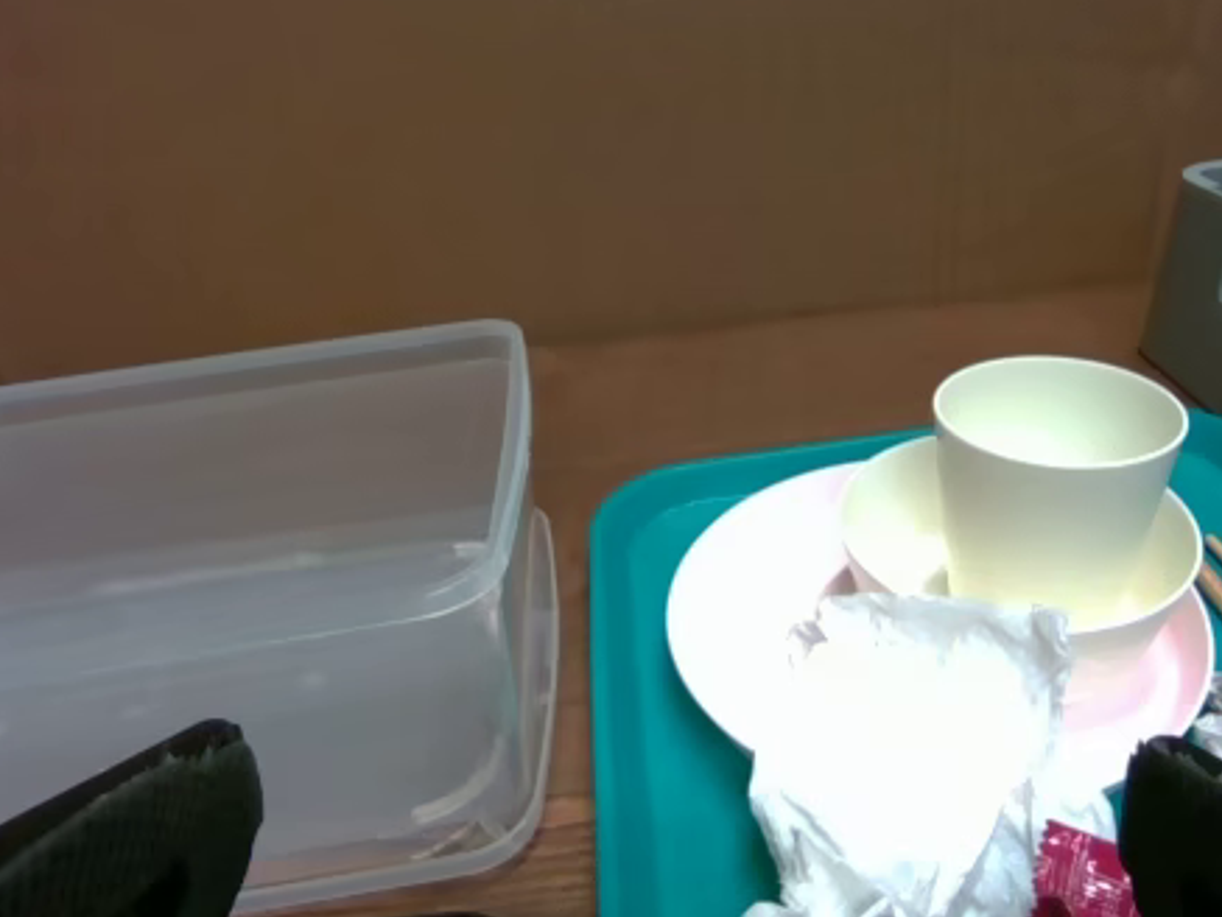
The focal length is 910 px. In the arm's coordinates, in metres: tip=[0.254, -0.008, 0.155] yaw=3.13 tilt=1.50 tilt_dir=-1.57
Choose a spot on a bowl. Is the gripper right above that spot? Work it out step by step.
Bowl: at (893, 529)
Going straight down, the gripper lands: below the picture
Gap right in the picture ≈ 0.068 m
Gap up in the picture ≈ 0.232 m
Picture right, in the arm's axes = (cos(yaw), sin(yaw)) = (cos(3.13), sin(3.13)) = (-1.000, 0.012)
Picture up, in the arm's axes = (-sin(yaw), cos(yaw)) = (-0.012, -1.000)
Move = gap right × picture right + gap up × picture up = 0.068 × (-1.000, 0.012) + 0.232 × (-0.012, -1.000) = (-0.071, -0.231) m
Target = tip + move = (0.254, -0.008) + (-0.071, -0.231) = (0.183, -0.239) m
Length of the move = √((-0.071)² + (-0.231)²) = 0.242 m
Lined up (within 0.02 m)? 0.242 ≥ 0.02, so no
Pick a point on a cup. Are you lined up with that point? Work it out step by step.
Cup: at (1061, 429)
Going straight down, the gripper lands: below the picture
Gap right in the picture ≈ 0.121 m
Gap up in the picture ≈ 0.211 m
Picture right, in the arm's axes = (cos(yaw), sin(yaw)) = (cos(3.13), sin(3.13)) = (-1.000, 0.012)
Picture up, in the arm's axes = (-sin(yaw), cos(yaw)) = (-0.012, -1.000)
Move = gap right × picture right + gap up × picture up = 0.121 × (-1.000, 0.012) + 0.211 × (-0.012, -1.000) = (-0.124, -0.210) m
Target = tip + move = (0.254, -0.008) + (-0.124, -0.210) = (0.130, -0.218) m
Length of the move = √((-0.124)² + (-0.210)²) = 0.244 m
Lined up (within 0.02 m)? 0.244 ≥ 0.02, so no
